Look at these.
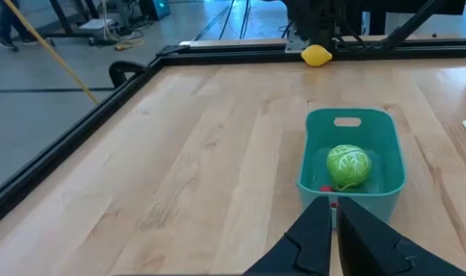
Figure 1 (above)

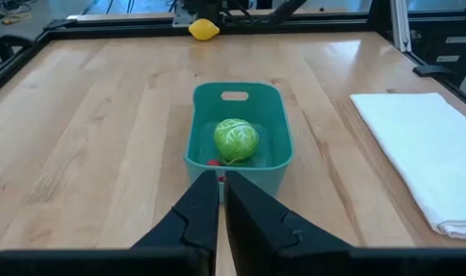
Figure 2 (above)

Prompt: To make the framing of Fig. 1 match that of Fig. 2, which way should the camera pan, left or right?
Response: Right

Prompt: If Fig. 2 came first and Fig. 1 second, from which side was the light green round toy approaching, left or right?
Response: Left

